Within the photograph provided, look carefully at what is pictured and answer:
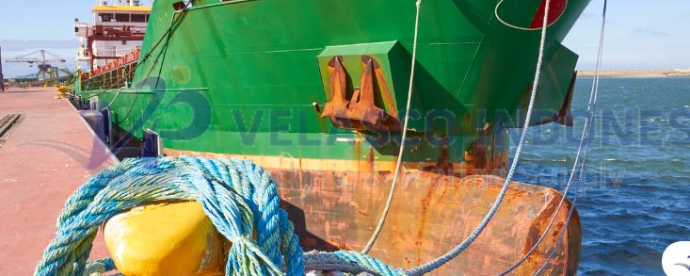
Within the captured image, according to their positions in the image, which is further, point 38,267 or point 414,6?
point 414,6

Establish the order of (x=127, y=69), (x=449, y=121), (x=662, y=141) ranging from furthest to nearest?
1. (x=662, y=141)
2. (x=127, y=69)
3. (x=449, y=121)

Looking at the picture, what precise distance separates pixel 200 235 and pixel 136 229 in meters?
0.25

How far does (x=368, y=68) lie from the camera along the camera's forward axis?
25.6ft

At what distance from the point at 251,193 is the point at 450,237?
4.68 meters

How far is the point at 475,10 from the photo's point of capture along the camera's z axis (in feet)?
25.4

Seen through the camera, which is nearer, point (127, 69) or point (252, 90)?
point (252, 90)

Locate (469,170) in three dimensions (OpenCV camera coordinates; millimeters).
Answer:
(1756, 451, 8699)

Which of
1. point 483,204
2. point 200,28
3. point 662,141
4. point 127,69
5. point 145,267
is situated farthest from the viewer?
point 662,141

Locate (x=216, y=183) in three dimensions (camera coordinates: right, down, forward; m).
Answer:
(-0.56, 0.20, 2.76)

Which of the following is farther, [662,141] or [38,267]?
[662,141]

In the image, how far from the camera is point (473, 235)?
5.10 meters

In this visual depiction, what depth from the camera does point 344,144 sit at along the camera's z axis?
8.75 m

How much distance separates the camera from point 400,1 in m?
7.78

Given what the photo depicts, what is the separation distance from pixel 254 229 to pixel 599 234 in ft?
32.8

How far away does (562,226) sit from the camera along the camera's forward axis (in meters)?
6.44

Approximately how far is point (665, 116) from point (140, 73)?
3985cm

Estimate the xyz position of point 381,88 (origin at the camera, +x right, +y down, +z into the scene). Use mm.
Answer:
(468, -633, 7847)

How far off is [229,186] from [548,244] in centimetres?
458

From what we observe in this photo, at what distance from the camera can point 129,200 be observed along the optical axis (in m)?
2.70

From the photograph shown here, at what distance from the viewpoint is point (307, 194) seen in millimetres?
8660

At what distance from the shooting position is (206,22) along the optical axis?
9.76 m

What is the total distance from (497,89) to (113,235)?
21.9ft
